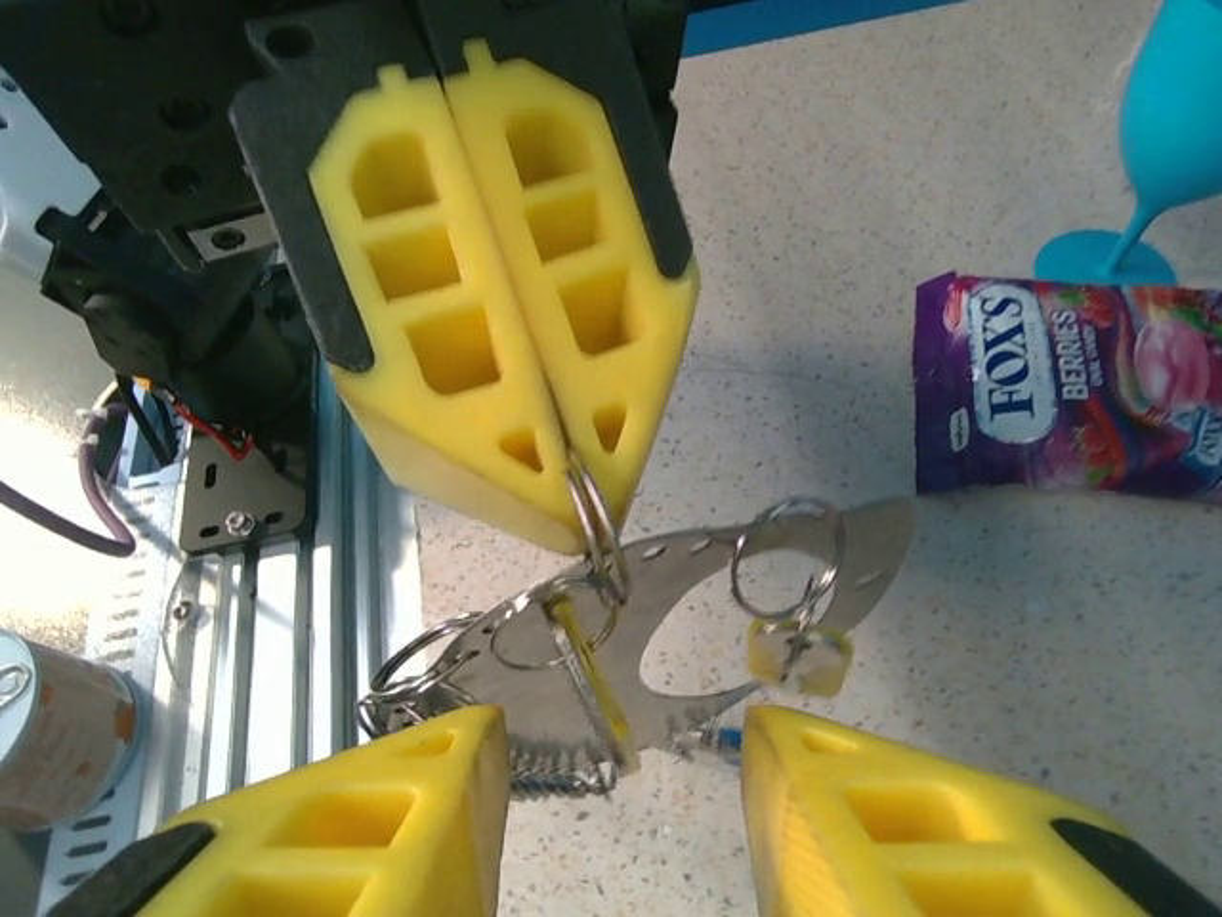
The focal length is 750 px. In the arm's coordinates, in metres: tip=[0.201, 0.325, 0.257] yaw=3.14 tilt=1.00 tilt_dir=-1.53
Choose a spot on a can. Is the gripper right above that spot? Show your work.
Can: at (69, 717)
Where the gripper would land: (666, 858)
Gap right in the image ≈ -0.244 m
Gap up in the image ≈ 0.051 m
Image right, in the arm's axes = (cos(yaw), sin(yaw)) = (cos(3.14), sin(3.14)) = (-1.000, 0.002)
Image up, in the arm's axes = (-sin(yaw), cos(yaw)) = (-0.002, -1.000)
Move = gap right × image right + gap up × image up = -0.244 × (-1.000, 0.002) + 0.051 × (-0.002, -1.000) = (0.244, -0.051) m
New position = tip + move = (0.201, 0.325) + (0.244, -0.051) = (0.445, 0.274) m
Length of the move = √(0.244² + (-0.051)²) = 0.249 m
Lined up (within 0.02 m)? 0.249 ≥ 0.02, so no
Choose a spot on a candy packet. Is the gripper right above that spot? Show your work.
Candy packet: at (1054, 386)
Where the gripper would land: (666, 858)
Gap right in the image ≈ 0.196 m
Gap up in the image ≈ 0.198 m
Image right, in the arm's axes = (cos(yaw), sin(yaw)) = (cos(3.14), sin(3.14)) = (-1.000, 0.002)
Image up, in the arm's axes = (-sin(yaw), cos(yaw)) = (-0.002, -1.000)
Move = gap right × image right + gap up × image up = 0.196 × (-1.000, 0.002) + 0.198 × (-0.002, -1.000) = (-0.196, -0.198) m
New position = tip + move = (0.201, 0.325) + (-0.196, -0.198) = (0.005, 0.127) m
Length of the move = √((-0.196)² + (-0.198)²) = 0.279 m
Lined up (within 0.02 m)? 0.279 ≥ 0.02, so no
